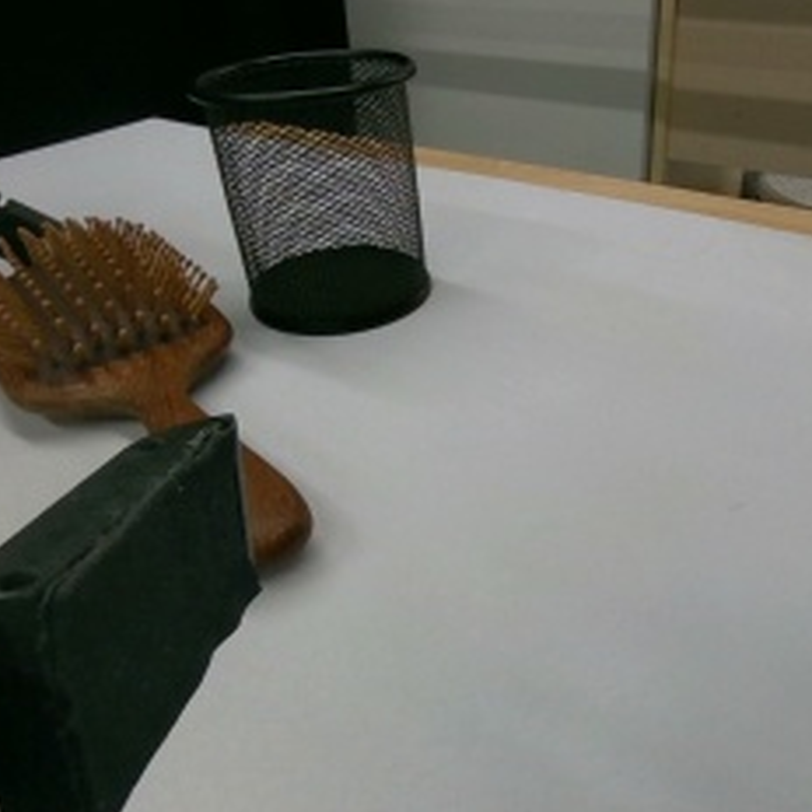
Q: After mirroring the image left-to-right, would the wooden hairbrush sit to the left or right of the cup? Return JSON.
A: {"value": "right"}
Q: Suppose the image is mirrored across its vertical midline. Is the wooden hairbrush then right or left of centre? Return JSON.
A: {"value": "right"}
Q: Were the photo printed and hung upside down on a wall, which of the cup or the wooden hairbrush would be seen nearer the ceiling? Return JSON.
A: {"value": "the wooden hairbrush"}
